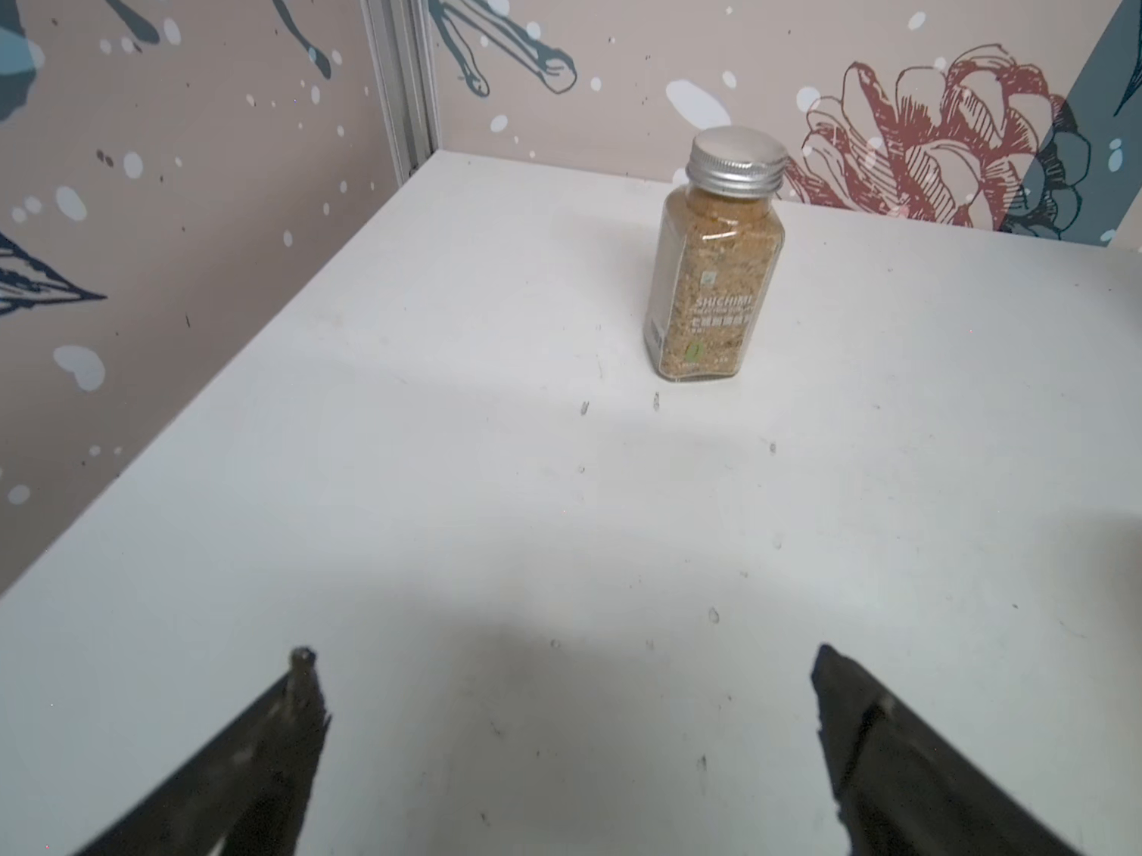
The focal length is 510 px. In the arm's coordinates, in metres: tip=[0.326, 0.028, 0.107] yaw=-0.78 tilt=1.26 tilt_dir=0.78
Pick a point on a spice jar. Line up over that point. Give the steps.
Spice jar: pixel (713, 262)
Going straight down, the gripper lands at: (555, 790)
Error right in the image ~ 0.068 m
Error up in the image ~ 0.174 m
Image right, in the arm's axes = (cos(yaw), sin(yaw)) = (cos(-0.78), sin(-0.78)) = (0.711, -0.703)
Image up, in the arm's axes = (-sin(yaw), cos(yaw)) = (0.703, 0.711)
Move = error right * image right + error up * image up = 0.068 * (0.711, -0.703) + 0.174 * (0.703, 0.711) = (0.171, 0.076) m
Target = tip + move = (0.326, 0.028) + (0.171, 0.076) = (0.497, 0.104) m
Length of the move = sqrt(0.171**2 + 0.076**2) = 0.187 m
Lined up to begin with (within 0.02 m)? 0.187 >= 0.02, so no
